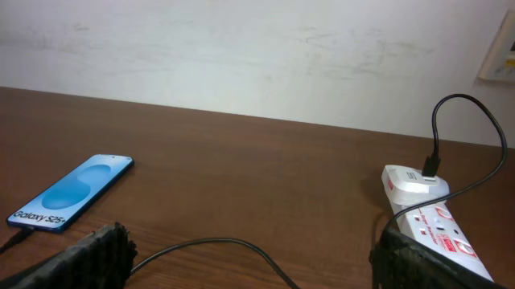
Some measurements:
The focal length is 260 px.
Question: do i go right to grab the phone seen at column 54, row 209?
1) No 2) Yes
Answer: 1

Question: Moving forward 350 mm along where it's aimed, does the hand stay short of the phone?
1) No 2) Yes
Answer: 1

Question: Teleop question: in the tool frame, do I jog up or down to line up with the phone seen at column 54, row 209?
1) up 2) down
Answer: 2

